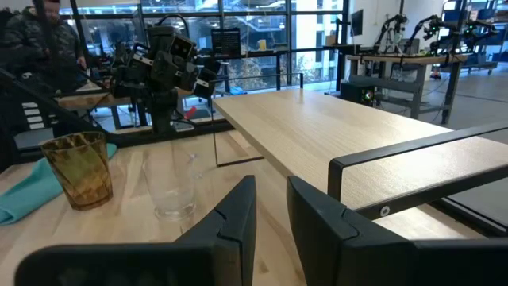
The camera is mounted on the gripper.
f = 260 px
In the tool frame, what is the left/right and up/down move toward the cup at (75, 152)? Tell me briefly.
It's 11.0 inches left and 3.5 inches down.
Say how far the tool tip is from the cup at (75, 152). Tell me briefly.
Approximately 15.5 inches.
